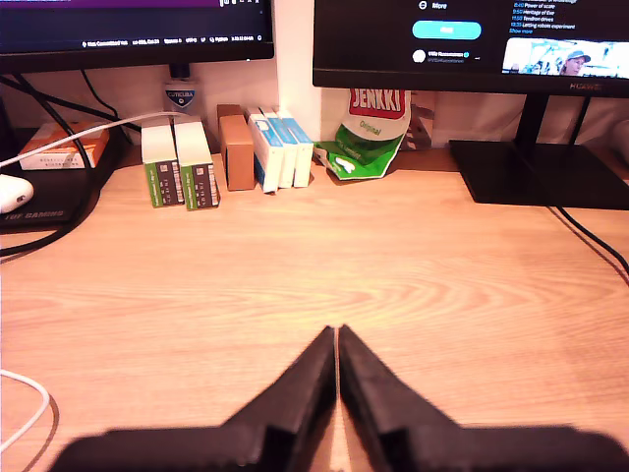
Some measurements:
[INFO] depth of point (595, 46): 43.9 cm
[INFO] depth of point (548, 327): 32.5 cm
[INFO] depth of point (116, 311): 32.7 cm
[INFO] depth of point (52, 447): 23.7 cm
[INFO] depth of point (421, 189): 52.0 cm
[INFO] depth of point (524, 359): 29.9 cm
[INFO] point (258, 140) camera range: 51.8 cm
